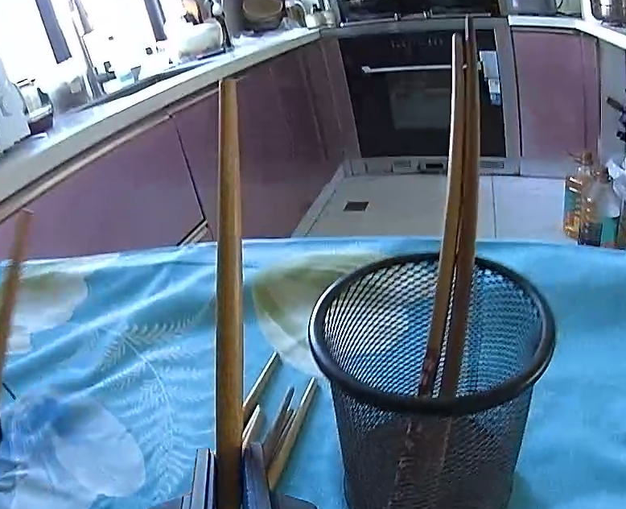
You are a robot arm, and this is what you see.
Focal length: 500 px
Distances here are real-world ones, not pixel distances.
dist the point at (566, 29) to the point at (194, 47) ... 1.62 m
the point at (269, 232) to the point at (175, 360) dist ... 1.39 m
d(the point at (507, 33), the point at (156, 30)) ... 1.61 m
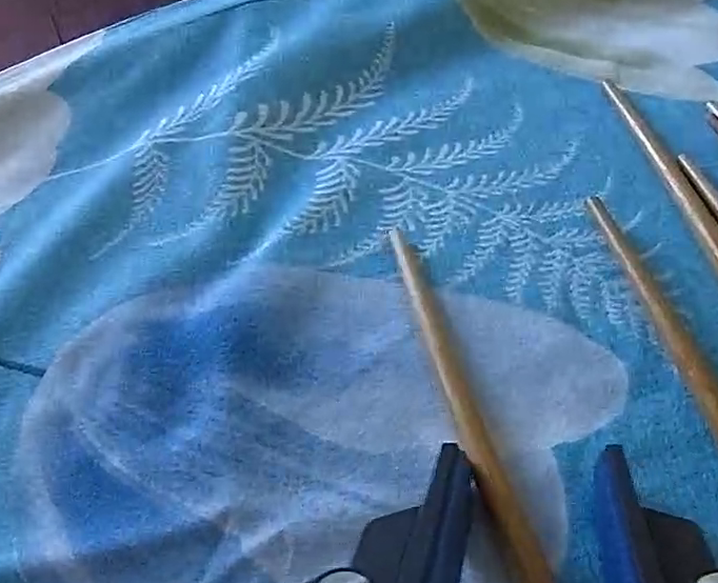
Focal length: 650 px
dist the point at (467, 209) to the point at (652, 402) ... 0.07 m
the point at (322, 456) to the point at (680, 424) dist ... 0.07 m
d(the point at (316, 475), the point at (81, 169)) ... 0.15 m
